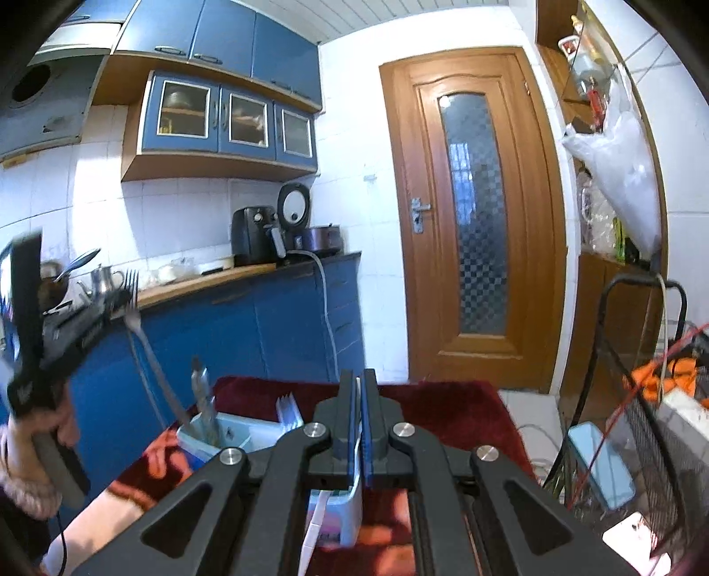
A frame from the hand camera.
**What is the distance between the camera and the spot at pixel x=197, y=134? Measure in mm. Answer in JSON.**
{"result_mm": 797}

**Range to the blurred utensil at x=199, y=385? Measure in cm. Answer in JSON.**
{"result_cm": 26.3}

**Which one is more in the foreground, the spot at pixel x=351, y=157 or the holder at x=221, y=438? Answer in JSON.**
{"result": "holder at x=221, y=438"}

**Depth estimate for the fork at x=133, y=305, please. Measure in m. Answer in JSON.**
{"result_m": 0.216}

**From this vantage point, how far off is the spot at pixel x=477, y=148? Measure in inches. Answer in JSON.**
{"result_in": 41.9}

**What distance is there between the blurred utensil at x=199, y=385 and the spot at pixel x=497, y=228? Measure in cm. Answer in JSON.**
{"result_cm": 131.4}

